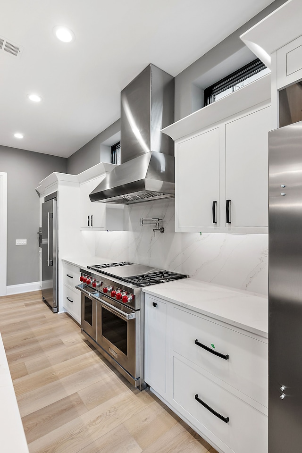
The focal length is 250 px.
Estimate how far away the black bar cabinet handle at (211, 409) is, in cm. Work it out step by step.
Endpoints: (194, 396), (229, 422)
True size: about 25.5 cm
Apparent size = sqrt((229 - 194)^2 + (422 - 396)^2) = 44 px
Distance = focal length * true size / apparent size = 250 * 25.5 / 44 = 144.9 cm
